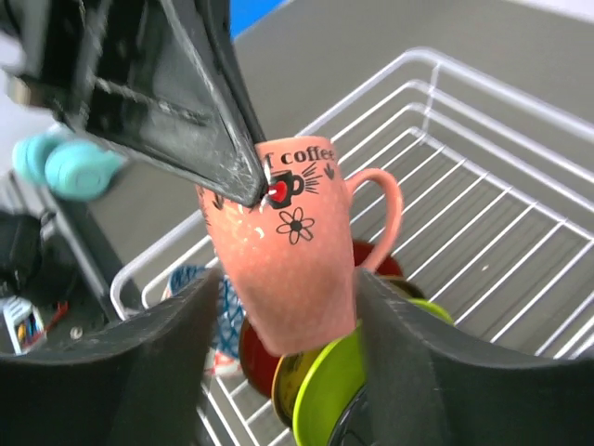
end effector lateral offset to the salmon mug near (285, 248) (centimetres): left: 0.1
the salmon mug near (285, 248) forward distance from tips along the gripper's pointing direction (centimetres): 0.8
